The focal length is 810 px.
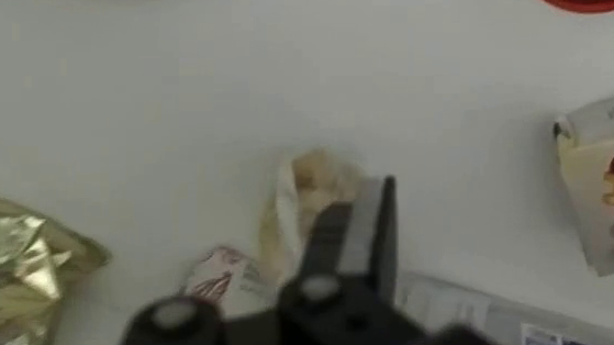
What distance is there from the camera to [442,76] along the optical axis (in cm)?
55.1

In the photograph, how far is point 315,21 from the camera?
546 mm

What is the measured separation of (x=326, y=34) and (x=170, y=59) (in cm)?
11.2

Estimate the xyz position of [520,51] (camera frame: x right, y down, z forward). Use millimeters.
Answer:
(144, -82, 530)

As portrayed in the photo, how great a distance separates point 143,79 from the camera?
1.956 ft

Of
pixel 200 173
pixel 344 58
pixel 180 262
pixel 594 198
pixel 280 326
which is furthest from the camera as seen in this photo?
pixel 180 262

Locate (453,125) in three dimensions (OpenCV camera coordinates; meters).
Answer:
(0.105, -0.033, 0.573)

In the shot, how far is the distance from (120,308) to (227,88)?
24.3 centimetres

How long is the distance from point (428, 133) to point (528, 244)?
0.129 m

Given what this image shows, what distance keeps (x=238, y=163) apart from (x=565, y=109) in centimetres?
24.5

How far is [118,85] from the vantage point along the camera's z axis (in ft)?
1.980

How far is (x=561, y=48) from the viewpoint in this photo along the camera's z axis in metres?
0.523

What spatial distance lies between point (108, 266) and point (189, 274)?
6.9 cm

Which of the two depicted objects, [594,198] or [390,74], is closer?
[594,198]

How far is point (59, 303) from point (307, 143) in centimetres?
23.3

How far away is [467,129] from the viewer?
0.572 meters

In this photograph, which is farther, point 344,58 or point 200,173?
point 200,173

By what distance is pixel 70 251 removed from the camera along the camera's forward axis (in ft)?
2.164

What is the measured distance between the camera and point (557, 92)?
54.3cm

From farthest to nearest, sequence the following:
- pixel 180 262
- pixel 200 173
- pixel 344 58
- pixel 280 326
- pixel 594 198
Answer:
pixel 180 262 → pixel 200 173 → pixel 344 58 → pixel 594 198 → pixel 280 326

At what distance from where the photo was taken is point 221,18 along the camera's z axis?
55.8cm

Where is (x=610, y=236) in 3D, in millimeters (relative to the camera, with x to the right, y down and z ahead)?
(206, 45, 528)

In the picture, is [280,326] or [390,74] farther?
[390,74]
